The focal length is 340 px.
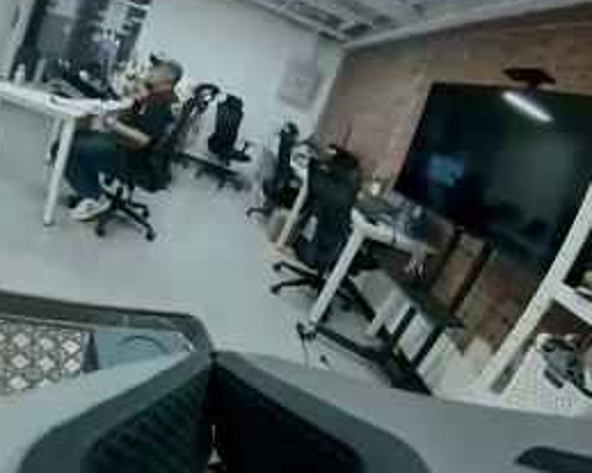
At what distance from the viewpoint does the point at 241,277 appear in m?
2.472

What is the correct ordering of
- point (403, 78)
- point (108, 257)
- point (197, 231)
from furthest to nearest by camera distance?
1. point (403, 78)
2. point (197, 231)
3. point (108, 257)

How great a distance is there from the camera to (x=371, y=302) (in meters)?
2.796

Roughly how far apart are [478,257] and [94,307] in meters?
1.697

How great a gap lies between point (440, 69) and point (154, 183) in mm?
2675

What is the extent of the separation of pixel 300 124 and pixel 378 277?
2.752m

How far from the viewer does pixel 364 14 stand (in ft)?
12.852

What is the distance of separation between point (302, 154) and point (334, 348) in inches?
88.61

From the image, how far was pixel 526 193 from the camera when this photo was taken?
142.1 cm

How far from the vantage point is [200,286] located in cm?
209.8

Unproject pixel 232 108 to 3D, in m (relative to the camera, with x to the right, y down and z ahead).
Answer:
(-0.818, -1.720, 4.359)

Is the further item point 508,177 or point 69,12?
point 69,12

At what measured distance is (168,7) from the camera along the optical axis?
152.48 inches

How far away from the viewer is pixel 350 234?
7.522ft

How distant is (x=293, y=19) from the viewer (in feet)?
14.040

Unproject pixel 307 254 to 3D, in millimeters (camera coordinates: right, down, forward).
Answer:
(79, 124, 2375)

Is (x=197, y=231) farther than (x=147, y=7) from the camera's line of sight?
No

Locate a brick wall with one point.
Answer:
[419,94]
